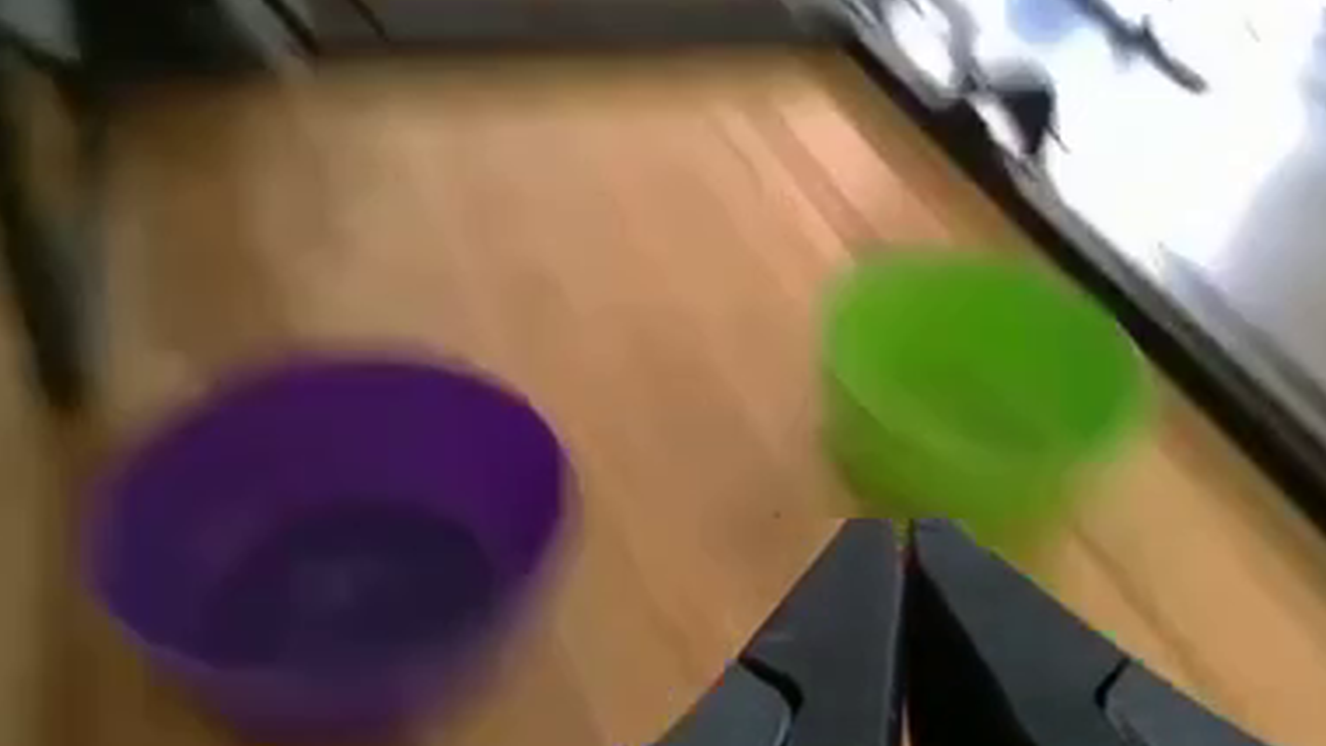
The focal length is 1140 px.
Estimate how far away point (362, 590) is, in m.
0.325
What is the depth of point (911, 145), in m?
0.610
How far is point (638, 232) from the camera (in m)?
0.499
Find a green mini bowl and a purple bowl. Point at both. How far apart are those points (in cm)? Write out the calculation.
Green mini bowl: pixel (977, 362), depth ≈ 44.7 cm
Purple bowl: pixel (327, 523), depth ≈ 33.9 cm
Gap across the image ≈ 21.8 cm
Depth gap = 44.7 - 33.9 = 10.8 cm
Total distance = √(gap across the image² + depth gap²) = √(21.8² + 10.8²) = 24.3 cm
